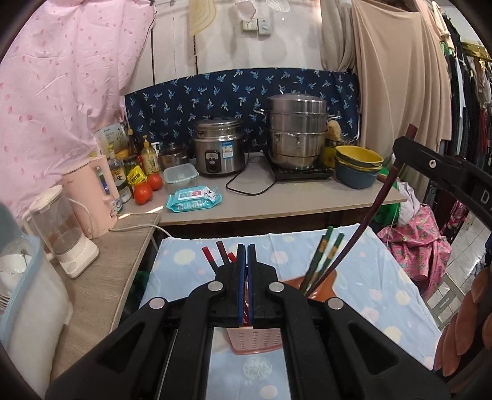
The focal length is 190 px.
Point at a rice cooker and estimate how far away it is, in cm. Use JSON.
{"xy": [217, 148], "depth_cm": 80.2}
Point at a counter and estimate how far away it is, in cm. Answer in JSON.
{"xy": [292, 203], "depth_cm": 67.2}
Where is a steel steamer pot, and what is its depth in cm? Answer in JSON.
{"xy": [295, 132], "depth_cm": 71.2}
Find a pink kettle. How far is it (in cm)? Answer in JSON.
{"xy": [92, 197], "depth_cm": 44.7}
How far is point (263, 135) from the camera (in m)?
1.103
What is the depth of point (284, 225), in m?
0.672
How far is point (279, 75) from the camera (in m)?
0.888
